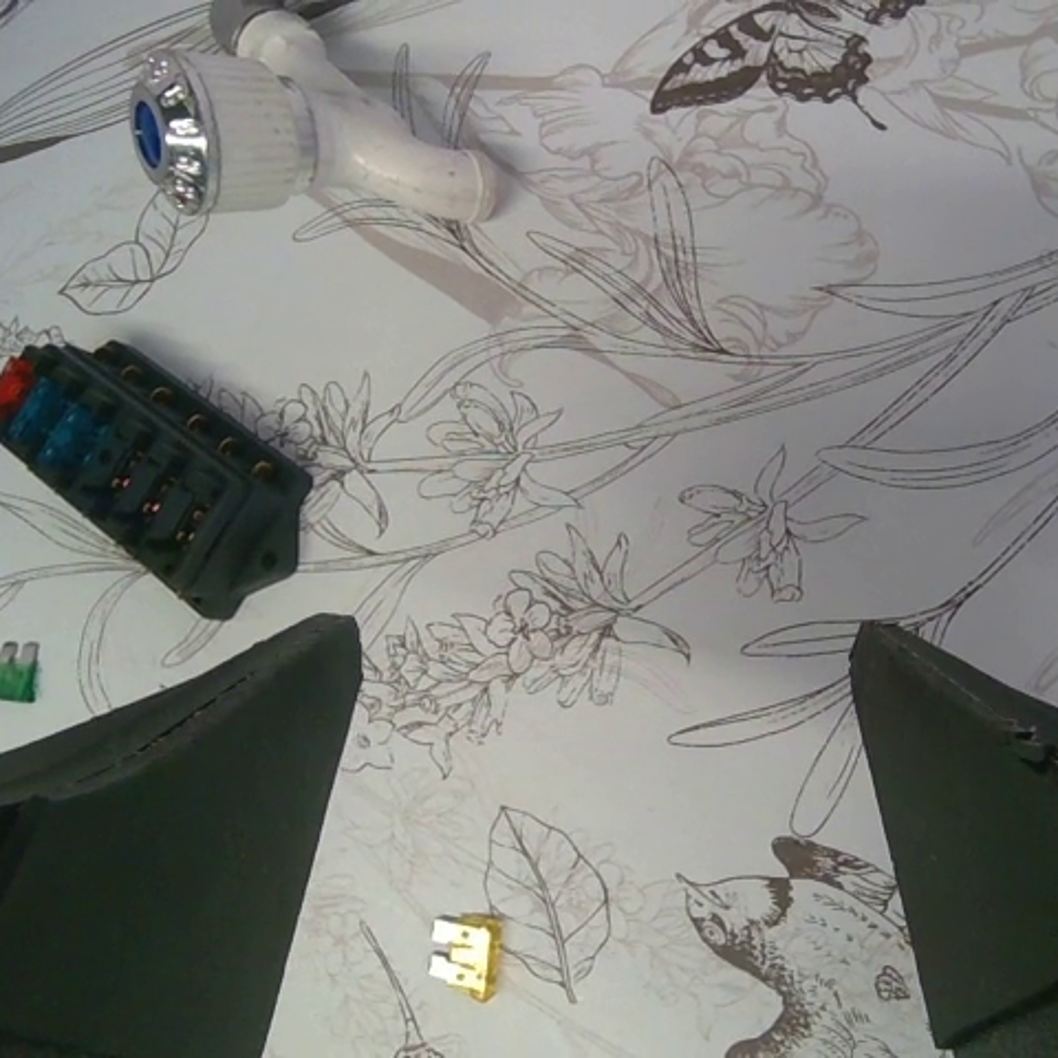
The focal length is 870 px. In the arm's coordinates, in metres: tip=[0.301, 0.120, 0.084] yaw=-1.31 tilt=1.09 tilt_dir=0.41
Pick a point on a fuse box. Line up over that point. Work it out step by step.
Fuse box: at (144, 472)
Going straight down, the gripper lands at: (678, 661)
Offset right in the picture ≈ -0.147 m
Offset up in the picture ≈ 0.054 m
Picture right, in the arm's axes = (cos(yaw), sin(yaw)) = (cos(-1.31), sin(-1.31)) = (0.258, -0.966)
Picture up, in the arm's axes = (-sin(yaw), cos(yaw)) = (0.966, 0.258)
Move = offset right × picture right + offset up × picture up = -0.147 × (0.258, -0.966) + 0.054 × (0.966, 0.258) = (0.014, 0.156) m
Target = tip + move = (0.301, 0.120) + (0.014, 0.156) = (0.315, 0.276) m
Length of the move = √(0.014² + 0.156²) = 0.157 m
Lined up before moving (within 0.02 m)? 0.157 ≥ 0.02, so no
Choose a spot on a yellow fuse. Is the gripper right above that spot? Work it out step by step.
Yellow fuse: at (468, 955)
Going straight down, the gripper lands at: (678, 661)
Offset right in the picture ≈ -0.057 m
Offset up in the picture ≈ -0.075 m
Picture right, in the arm's axes = (cos(yaw), sin(yaw)) = (cos(-1.31), sin(-1.31)) = (0.258, -0.966)
Picture up, in the arm's axes = (-sin(yaw), cos(yaw)) = (0.966, 0.258)
Move = offset right × picture right + offset up × picture up = -0.057 × (0.258, -0.966) + (-0.075) × (0.966, 0.258) = (-0.087, 0.036) m
Target = tip + move = (0.301, 0.120) + (-0.087, 0.036) = (0.214, 0.156) m
Length of the move = √((-0.087)² + 0.036²) = 0.094 m
Lined up (within 0.02 m)? 0.094 ≥ 0.02, so no
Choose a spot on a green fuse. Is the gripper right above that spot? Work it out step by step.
Green fuse: at (9, 671)
Going straight down, the gripper lands at: (678, 661)
Offset right in the picture ≈ -0.225 m
Offset up in the picture ≈ 0.000 m
Picture right, in the arm's axes = (cos(yaw), sin(yaw)) = (cos(-1.31), sin(-1.31)) = (0.258, -0.966)
Picture up, in the arm's axes = (-sin(yaw), cos(yaw)) = (0.966, 0.258)
Move = offset right × picture right + offset up × picture up = -0.225 × (0.258, -0.966) + 0.000 × (0.966, 0.258) = (-0.058, 0.217) m
Target = tip + move = (0.301, 0.120) + (-0.058, 0.217) = (0.243, 0.337) m
Length of the move = √((-0.058)² + 0.217²) = 0.225 m
Lined up (within 0.02 m)? 0.225 ≥ 0.02, so no
